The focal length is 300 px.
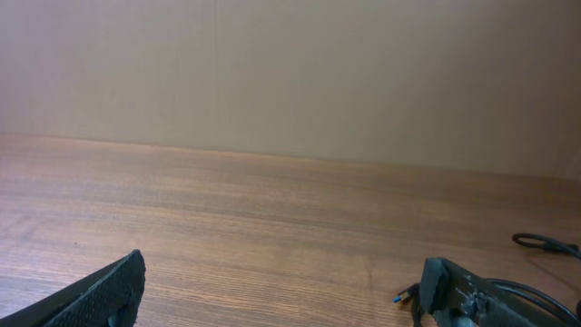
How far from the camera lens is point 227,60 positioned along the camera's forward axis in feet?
1.90

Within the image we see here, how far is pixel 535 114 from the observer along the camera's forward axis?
1.806ft

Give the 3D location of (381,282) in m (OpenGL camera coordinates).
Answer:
(0.106, -0.136, -0.331)

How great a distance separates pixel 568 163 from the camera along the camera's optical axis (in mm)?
580

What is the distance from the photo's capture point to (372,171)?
58.2 cm

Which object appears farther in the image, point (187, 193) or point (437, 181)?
point (437, 181)

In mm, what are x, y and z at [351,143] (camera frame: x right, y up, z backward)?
(134, 41, -618)

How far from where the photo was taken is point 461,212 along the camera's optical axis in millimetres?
464

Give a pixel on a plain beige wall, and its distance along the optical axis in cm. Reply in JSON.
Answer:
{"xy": [290, 74], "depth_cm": 57.5}

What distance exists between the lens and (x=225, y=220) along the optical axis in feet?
1.39

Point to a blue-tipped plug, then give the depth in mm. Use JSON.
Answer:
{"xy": [406, 295], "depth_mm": 313}

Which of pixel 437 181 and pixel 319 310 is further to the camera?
pixel 437 181

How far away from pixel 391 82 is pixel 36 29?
0.72m

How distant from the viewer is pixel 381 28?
52.3 cm

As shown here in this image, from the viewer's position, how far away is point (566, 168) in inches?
22.99

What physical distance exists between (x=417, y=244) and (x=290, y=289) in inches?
7.31

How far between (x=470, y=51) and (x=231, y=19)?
43.8cm

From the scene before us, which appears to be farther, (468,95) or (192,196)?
(468,95)

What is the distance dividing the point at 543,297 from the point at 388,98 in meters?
0.38
